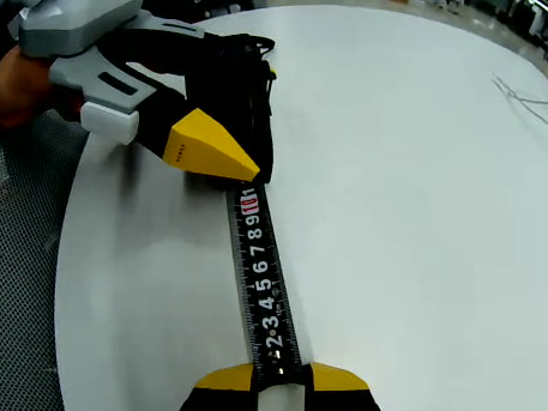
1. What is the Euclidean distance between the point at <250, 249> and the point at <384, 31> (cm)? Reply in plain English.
The point at <384, 31> lies at a distance from the point at <250, 249> of about 38.9 cm.
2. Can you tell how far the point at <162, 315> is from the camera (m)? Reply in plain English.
Along the camera's viewing axis, the point at <162, 315> is 0.129 m out.
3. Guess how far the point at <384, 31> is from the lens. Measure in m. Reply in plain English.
The camera sees the point at <384, 31> at a depth of 0.299 m.
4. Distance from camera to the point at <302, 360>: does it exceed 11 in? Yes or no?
No
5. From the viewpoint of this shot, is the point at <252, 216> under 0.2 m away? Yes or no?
Yes
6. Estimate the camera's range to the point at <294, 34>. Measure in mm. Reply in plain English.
The camera is separated from the point at <294, 34> by 285 mm.
